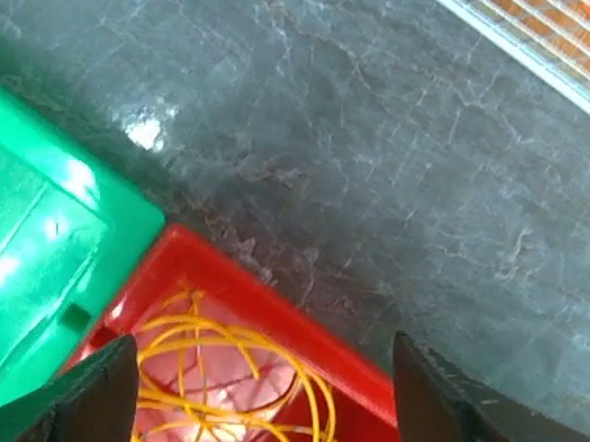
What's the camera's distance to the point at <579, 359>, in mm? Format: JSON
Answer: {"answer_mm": 264}
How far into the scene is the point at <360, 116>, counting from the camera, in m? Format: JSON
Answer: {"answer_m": 0.236}
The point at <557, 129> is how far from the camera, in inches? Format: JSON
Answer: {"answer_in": 9.8}
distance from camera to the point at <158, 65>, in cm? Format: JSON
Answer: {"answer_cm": 22.3}
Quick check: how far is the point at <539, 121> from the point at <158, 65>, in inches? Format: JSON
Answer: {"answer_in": 5.8}
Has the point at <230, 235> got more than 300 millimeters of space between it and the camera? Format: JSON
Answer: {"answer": false}
